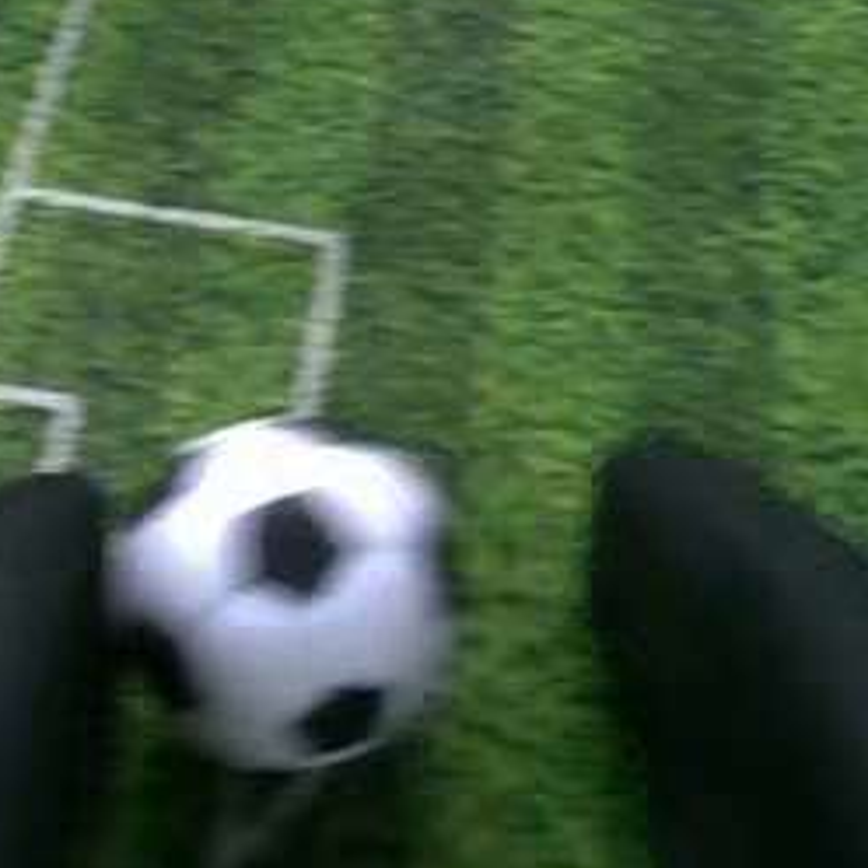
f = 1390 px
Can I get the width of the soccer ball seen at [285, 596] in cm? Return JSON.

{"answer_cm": 2.1}

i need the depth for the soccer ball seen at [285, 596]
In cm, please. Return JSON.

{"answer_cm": 8.4}

